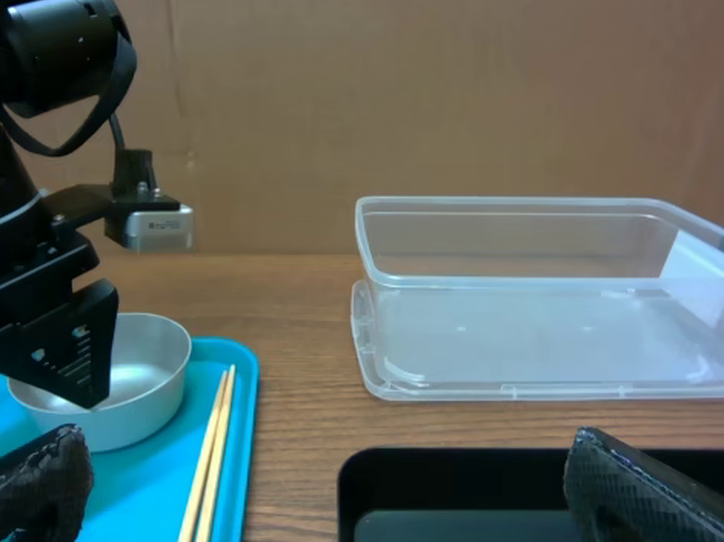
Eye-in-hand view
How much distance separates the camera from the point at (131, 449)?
about 32.4 centimetres
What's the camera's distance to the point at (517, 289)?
about 35.2 centimetres
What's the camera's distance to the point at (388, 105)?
about 56.1 centimetres
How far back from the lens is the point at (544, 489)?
about 29.1 centimetres
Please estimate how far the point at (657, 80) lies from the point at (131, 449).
about 63.1 centimetres
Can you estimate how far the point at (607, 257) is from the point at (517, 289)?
about 24.2 centimetres
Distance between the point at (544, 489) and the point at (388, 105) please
about 41.8 centimetres
